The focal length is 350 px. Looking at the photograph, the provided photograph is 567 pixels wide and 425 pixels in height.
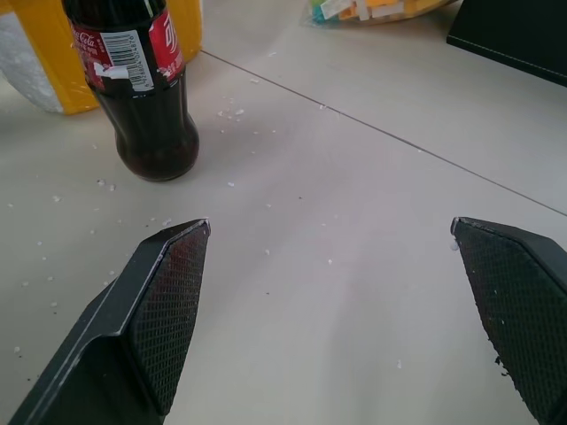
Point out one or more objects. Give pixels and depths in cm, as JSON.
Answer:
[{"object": "cola bottle", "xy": [145, 83], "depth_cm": 19.1}]

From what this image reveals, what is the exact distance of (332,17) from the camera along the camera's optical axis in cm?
38.8

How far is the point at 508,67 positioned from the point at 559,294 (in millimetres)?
446

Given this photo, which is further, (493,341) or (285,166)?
(285,166)

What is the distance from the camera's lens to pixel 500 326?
0.256ft

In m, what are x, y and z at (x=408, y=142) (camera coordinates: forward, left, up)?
(0.316, -0.118, 0.064)

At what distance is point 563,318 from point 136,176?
0.849 feet

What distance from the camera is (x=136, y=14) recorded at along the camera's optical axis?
168 millimetres

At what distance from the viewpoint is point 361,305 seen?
0.22 metres

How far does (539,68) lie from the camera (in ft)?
1.21

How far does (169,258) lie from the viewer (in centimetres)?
7.4

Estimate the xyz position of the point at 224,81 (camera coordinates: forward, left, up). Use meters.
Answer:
(0.342, 0.054, 0.129)

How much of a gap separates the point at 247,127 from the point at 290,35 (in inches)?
6.64

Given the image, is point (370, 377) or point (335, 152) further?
point (335, 152)

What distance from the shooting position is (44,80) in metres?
0.25

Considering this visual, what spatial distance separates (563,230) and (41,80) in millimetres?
408

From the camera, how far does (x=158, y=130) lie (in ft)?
0.73

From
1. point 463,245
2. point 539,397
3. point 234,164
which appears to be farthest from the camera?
point 234,164
